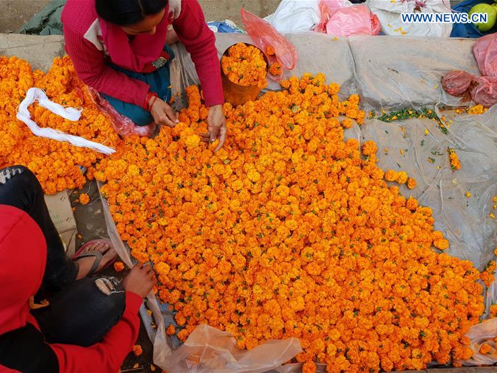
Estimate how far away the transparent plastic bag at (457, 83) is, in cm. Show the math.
Opposite edges: (440, 81), (472, 81)
Actual size ~ 24.0 cm
Apparent size = 472 - 440 = 32 px
Focal length ~ 370 px
Distance from the camera = focal length * actual size / apparent size = 370 * 24.0 / 32 = 277.5 cm
